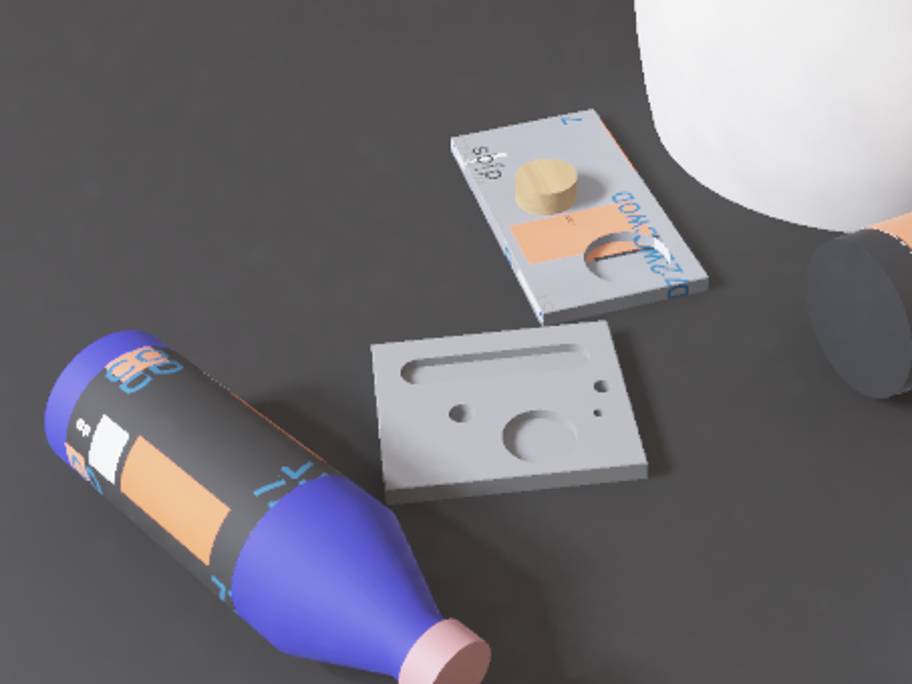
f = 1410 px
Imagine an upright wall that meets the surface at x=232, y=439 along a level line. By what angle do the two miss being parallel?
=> 84 deg.
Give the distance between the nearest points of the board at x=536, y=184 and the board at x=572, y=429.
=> 10 millimetres.
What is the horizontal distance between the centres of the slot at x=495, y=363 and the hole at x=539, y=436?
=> 48 millimetres.
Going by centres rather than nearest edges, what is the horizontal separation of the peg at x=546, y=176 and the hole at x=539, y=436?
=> 167 millimetres.
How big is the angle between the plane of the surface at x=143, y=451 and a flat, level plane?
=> 39 deg.
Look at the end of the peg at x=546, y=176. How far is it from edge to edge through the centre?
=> 30 millimetres.
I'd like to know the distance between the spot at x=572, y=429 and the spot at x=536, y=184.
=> 155 millimetres.
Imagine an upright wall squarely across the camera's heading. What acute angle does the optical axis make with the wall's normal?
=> 41 deg.
